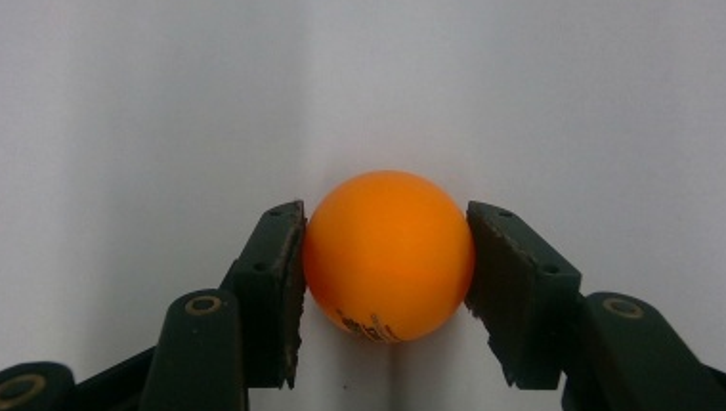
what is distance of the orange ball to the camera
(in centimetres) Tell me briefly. The orange ball sits 7.4 cm from the camera.
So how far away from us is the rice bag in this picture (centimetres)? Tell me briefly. I don't see a rice bag.
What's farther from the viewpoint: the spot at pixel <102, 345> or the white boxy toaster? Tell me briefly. I don't see any white boxy toaster in this image.
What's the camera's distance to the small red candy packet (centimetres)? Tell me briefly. No small red candy packet in view, so I can't say.
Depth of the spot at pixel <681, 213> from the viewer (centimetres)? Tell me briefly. The z-distance from the camera to the spot at pixel <681, 213> is 12.6 cm.
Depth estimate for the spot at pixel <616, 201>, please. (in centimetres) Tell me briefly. The spot at pixel <616, 201> is at a depth of 12.6 cm.
